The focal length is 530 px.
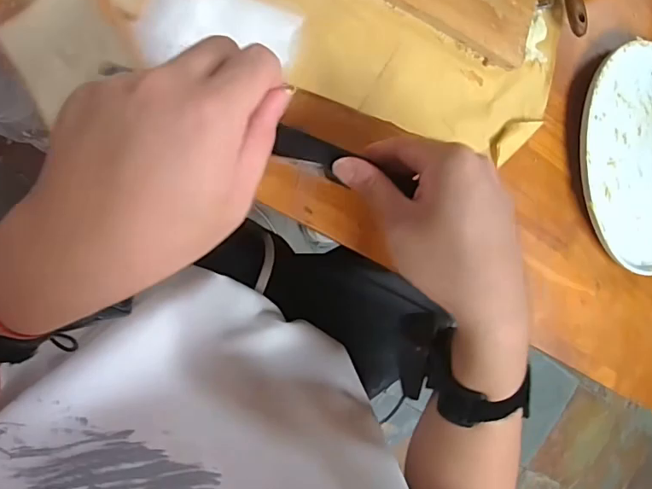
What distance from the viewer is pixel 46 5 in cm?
30.6

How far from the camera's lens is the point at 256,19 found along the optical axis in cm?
36.4

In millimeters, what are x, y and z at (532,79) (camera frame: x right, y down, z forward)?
(198, -142, 441)

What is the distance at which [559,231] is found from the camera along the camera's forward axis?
466 mm

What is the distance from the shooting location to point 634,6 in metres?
0.471

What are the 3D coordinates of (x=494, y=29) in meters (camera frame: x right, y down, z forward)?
(0.152, -0.173, 0.403)

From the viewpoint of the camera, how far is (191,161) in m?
0.199

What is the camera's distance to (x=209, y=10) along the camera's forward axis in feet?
1.166

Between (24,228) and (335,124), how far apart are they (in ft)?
0.818

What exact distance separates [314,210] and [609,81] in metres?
0.330

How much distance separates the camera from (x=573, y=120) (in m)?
0.456

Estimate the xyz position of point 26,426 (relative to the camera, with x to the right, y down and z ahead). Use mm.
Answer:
(-151, 101, 233)

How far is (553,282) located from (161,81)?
0.406 m

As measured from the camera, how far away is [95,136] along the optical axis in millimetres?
201

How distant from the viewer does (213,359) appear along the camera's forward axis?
1.354 feet
